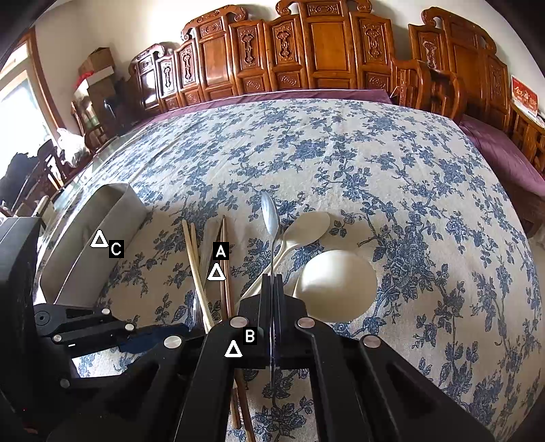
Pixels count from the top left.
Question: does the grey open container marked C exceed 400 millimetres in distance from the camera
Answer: nope

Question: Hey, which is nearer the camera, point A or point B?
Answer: point B

